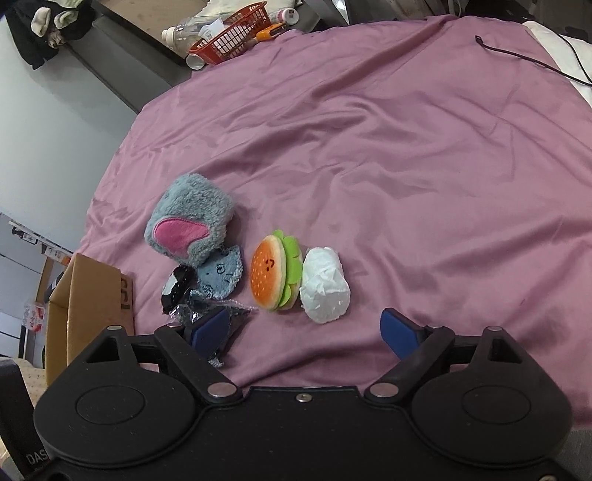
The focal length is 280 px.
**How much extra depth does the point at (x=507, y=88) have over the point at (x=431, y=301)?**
1.1 inches

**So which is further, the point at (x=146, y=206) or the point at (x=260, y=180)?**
the point at (x=146, y=206)

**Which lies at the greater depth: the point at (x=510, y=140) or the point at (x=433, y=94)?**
the point at (x=433, y=94)

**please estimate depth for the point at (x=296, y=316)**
7.8 inches

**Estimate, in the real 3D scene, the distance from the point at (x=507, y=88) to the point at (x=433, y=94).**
3.4 inches

